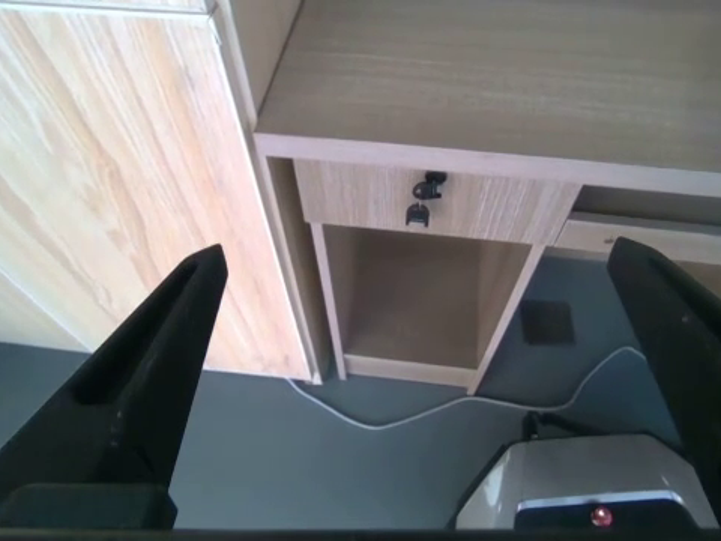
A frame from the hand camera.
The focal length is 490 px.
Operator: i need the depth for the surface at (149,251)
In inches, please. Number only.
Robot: 26
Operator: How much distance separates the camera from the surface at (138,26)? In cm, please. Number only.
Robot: 40
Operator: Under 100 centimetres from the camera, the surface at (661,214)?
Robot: Yes
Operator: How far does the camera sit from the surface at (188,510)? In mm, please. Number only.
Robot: 956
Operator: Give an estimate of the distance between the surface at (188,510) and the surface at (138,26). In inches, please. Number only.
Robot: 35
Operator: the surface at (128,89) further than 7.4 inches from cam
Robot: Yes
